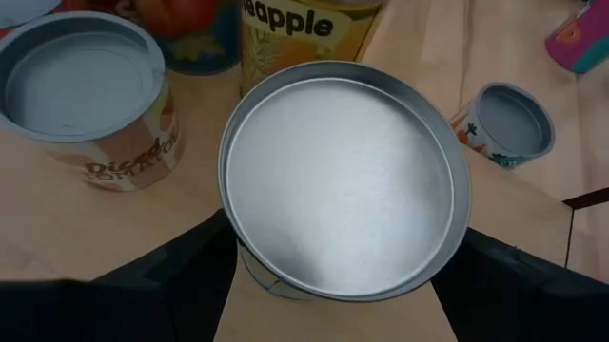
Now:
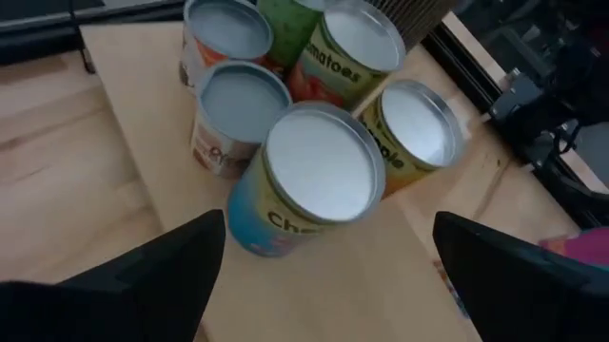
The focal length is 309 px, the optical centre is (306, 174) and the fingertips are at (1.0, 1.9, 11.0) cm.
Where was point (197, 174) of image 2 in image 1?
[105, 199]
